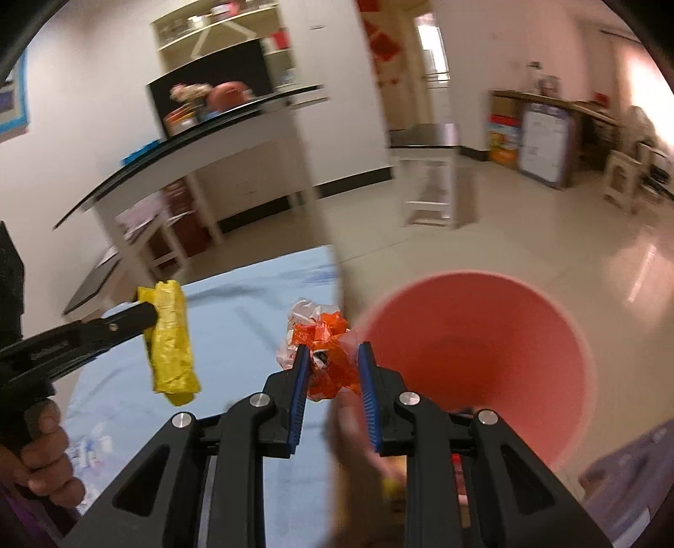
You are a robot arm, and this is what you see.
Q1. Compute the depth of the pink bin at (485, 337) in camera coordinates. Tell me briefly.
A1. Somewhere near 0.274 m.

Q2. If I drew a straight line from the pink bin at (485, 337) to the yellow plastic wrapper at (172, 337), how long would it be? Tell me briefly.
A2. roughly 0.320 m

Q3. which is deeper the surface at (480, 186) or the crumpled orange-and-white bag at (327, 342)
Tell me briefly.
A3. Probably the surface at (480, 186).

